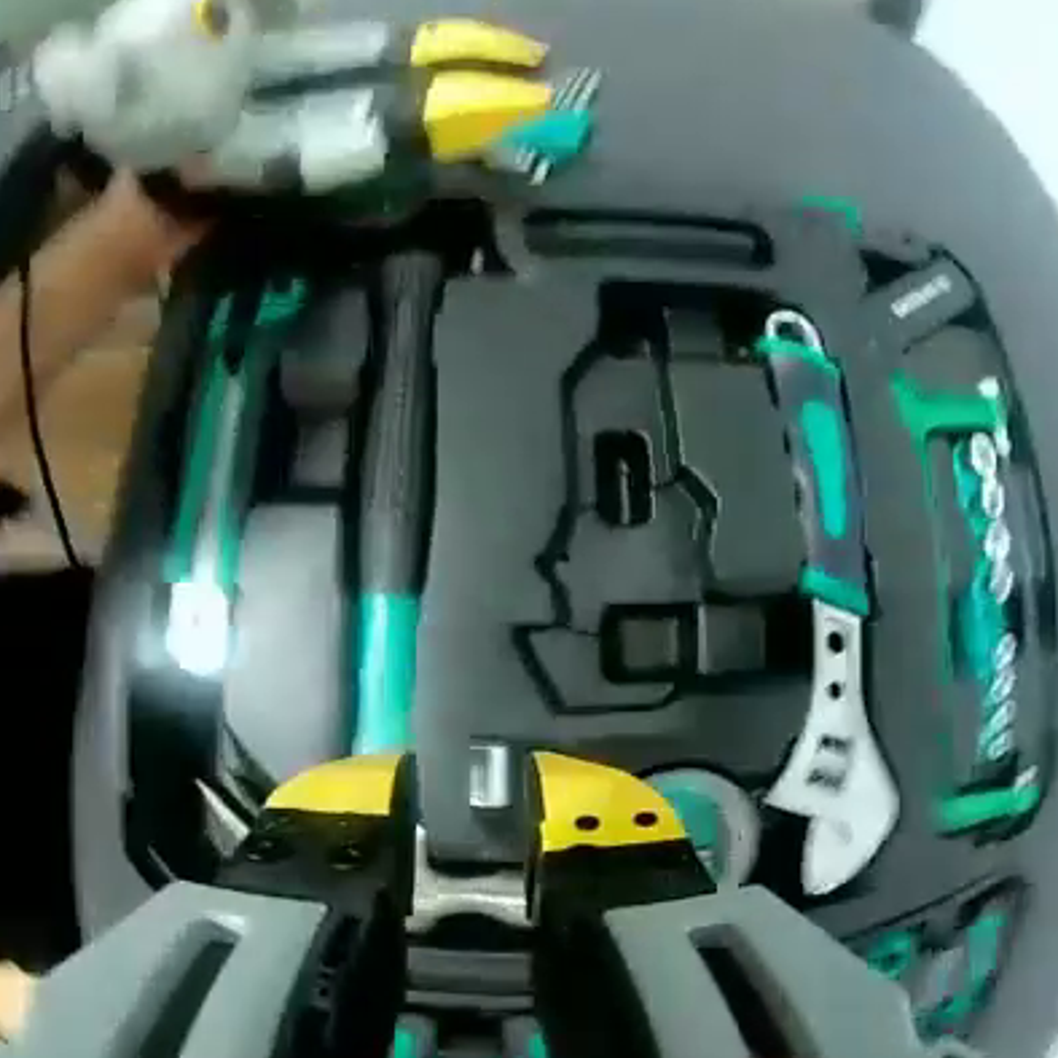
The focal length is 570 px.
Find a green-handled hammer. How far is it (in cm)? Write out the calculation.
Pixel: (385, 575)
Opposite edges: (361, 502), (431, 505)
Apparent size = sqrt((431 - 361)^2 + (505 - 502)^2) = 70 px
Actual size: about 2.2 cm
Depth = focal length * actual size / apparent size = 570 * 2.2 / 70 = 17.9 cm
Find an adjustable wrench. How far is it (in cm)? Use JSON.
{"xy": [820, 635], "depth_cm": 15.0}
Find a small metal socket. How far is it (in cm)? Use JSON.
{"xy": [484, 772], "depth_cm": 14.3}
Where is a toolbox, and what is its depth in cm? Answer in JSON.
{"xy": [506, 388], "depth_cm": 17.7}
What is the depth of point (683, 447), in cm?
16.8
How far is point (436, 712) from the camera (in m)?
0.15
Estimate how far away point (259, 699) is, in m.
0.15
